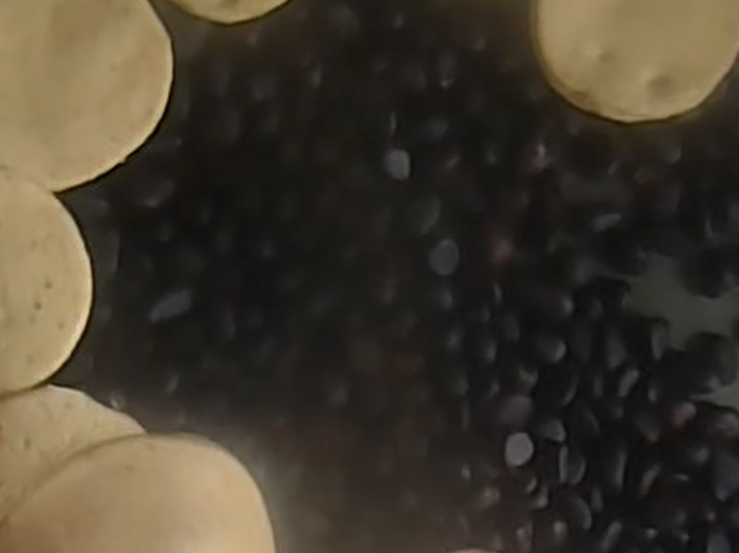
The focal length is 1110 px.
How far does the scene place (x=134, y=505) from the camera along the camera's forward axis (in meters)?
0.37

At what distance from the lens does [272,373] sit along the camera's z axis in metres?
0.50

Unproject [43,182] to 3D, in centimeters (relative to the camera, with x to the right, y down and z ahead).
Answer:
(-14.3, -4.1, 48.3)

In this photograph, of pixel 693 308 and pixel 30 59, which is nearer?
pixel 30 59

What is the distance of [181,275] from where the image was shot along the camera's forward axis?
1.645ft

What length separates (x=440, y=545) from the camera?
505 millimetres

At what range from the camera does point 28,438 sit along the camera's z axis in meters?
0.47

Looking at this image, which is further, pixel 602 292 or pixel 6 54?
pixel 602 292

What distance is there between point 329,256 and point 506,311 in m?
0.09

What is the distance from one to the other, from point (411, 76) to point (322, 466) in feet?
0.62

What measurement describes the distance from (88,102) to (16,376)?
0.12 m

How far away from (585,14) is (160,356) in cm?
25.6

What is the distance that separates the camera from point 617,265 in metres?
0.54

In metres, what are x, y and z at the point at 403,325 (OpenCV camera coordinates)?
(0.015, 0.023, 0.516)

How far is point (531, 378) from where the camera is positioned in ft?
1.72

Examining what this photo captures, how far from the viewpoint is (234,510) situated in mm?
393

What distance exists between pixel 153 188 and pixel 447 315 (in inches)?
5.84

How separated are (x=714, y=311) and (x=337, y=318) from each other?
0.614 ft

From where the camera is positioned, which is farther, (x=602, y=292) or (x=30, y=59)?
(x=602, y=292)

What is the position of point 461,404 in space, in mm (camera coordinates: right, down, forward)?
(43, 59, 517)

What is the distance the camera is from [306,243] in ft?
1.69
